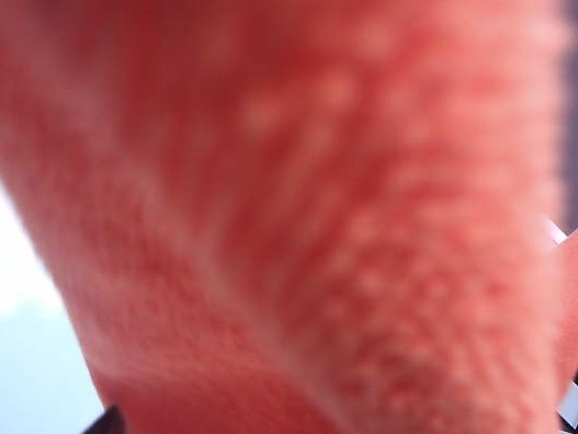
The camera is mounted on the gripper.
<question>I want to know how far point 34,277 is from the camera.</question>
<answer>34.8 centimeters</answer>
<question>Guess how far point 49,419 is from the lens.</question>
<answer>29.5 centimeters</answer>
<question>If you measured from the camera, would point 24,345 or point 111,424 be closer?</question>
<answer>Point 111,424</answer>
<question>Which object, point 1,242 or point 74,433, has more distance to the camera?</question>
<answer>Point 1,242</answer>
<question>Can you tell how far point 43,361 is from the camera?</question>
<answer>31.5 centimeters</answer>
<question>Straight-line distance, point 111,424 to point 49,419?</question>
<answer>25.0 centimeters</answer>
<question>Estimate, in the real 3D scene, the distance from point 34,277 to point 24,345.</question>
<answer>5.1 centimeters</answer>
